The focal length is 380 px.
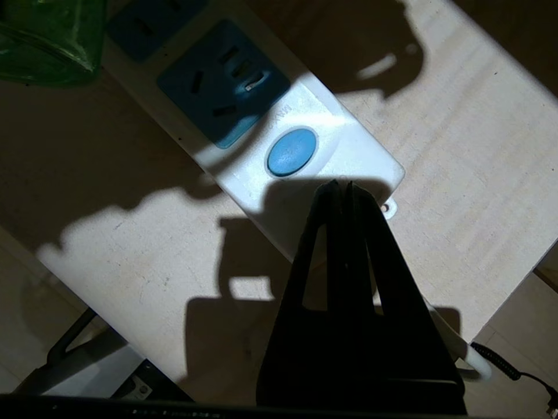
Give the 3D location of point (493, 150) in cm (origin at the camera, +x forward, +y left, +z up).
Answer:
(17.0, -10.3, 2.8)

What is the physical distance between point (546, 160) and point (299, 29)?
0.134 m

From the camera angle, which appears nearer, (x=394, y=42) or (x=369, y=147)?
(x=369, y=147)

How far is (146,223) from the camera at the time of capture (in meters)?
0.173

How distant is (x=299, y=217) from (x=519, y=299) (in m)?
1.028

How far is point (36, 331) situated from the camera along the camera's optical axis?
3.094 ft

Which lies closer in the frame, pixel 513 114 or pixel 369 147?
pixel 369 147

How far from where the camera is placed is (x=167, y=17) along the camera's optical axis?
146mm

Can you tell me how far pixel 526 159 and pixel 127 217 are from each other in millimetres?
189

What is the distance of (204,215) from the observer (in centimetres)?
17.2

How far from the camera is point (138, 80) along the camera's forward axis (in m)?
0.147

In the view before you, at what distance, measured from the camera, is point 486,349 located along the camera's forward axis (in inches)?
36.43

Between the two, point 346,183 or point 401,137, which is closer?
point 346,183

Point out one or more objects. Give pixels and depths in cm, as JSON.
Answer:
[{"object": "blue socket", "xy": [224, 81], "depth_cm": 14.6}, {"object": "round blue switch", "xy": [291, 152], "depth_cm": 13.9}]

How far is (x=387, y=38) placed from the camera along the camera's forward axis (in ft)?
0.570

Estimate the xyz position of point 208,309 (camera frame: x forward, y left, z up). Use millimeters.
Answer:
(171, 32, -45)

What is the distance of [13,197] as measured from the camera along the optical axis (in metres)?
0.178

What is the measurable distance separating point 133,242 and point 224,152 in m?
0.064
